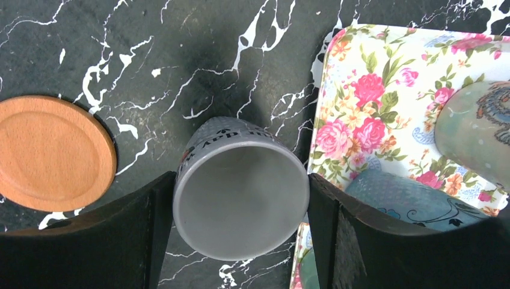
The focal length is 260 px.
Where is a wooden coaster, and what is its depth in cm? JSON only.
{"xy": [51, 153], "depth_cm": 18.6}
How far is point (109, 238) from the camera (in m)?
0.076
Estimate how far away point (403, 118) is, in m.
0.224
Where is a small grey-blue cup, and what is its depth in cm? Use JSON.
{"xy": [240, 186], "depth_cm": 17.4}
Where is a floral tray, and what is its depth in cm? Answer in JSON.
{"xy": [373, 96], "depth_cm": 21.2}
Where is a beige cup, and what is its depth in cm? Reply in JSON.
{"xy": [475, 135], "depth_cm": 19.1}
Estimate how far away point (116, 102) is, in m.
0.186
